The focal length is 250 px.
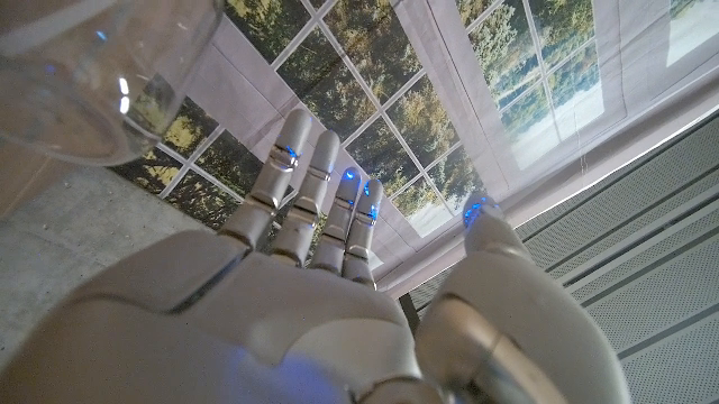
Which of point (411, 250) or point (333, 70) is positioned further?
point (411, 250)

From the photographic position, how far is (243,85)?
478 millimetres

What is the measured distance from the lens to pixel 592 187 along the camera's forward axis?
1.33 m

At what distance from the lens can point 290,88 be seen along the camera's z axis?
1.621 ft

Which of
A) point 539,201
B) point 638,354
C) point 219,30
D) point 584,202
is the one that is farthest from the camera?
point 584,202

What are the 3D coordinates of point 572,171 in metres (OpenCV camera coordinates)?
(0.602, -0.107, 0.726)

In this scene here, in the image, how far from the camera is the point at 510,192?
0.75m

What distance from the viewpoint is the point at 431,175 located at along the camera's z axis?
676 mm

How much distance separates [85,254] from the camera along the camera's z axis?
17.55 inches

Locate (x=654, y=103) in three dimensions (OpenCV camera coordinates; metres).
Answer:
(0.759, -0.259, 0.658)

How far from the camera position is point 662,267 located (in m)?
1.04

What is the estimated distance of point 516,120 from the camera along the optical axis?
623 mm

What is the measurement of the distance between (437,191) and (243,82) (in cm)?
52.3

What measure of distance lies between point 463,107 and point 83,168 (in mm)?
768

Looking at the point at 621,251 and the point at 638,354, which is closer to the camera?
the point at 638,354

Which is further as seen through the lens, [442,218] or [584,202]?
[584,202]

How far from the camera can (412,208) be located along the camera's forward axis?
729mm

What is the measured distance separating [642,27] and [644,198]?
1024 millimetres

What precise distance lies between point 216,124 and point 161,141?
116 millimetres

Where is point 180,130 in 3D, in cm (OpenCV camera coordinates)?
(-36.6, -14.9, 50.3)

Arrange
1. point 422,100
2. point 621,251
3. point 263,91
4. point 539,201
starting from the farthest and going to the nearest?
point 621,251
point 539,201
point 422,100
point 263,91

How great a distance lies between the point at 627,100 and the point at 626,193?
89.4 cm

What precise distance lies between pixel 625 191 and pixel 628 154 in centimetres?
79.5
